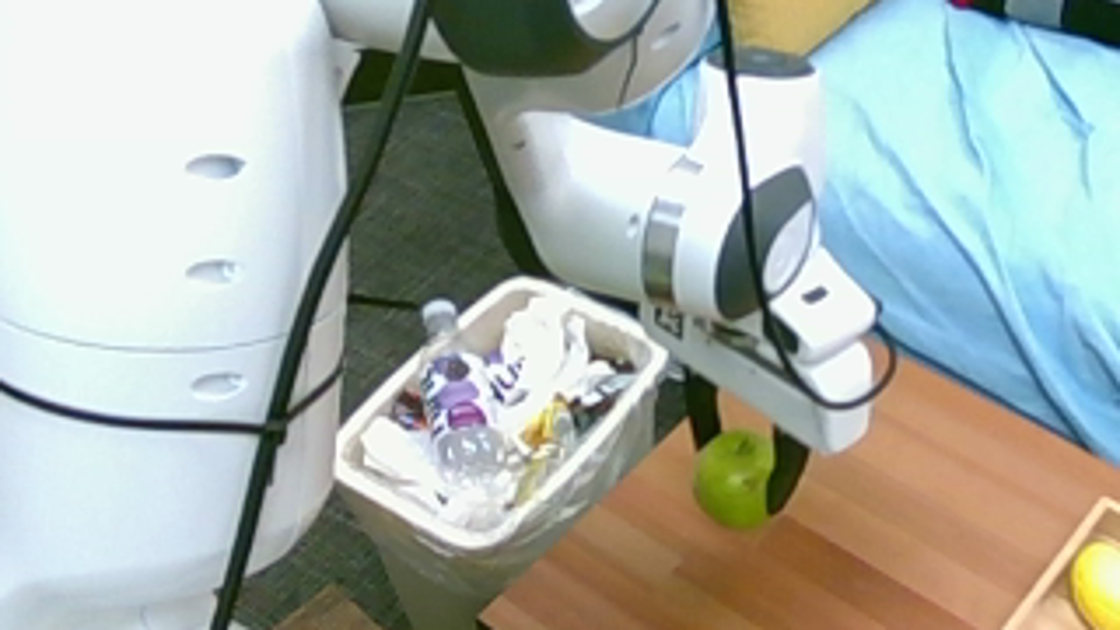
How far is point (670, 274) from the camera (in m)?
0.795
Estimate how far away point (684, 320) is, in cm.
99.7
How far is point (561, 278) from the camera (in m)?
0.837
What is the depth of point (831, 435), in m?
0.916
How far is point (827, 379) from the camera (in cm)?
89.0
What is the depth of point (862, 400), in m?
0.917
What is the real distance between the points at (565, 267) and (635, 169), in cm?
7.4
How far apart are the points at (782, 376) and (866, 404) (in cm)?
5.9
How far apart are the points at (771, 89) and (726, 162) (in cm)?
6.0
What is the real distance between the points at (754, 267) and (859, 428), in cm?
19.1
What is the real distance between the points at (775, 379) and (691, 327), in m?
0.086
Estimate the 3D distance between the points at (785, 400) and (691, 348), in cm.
9.7
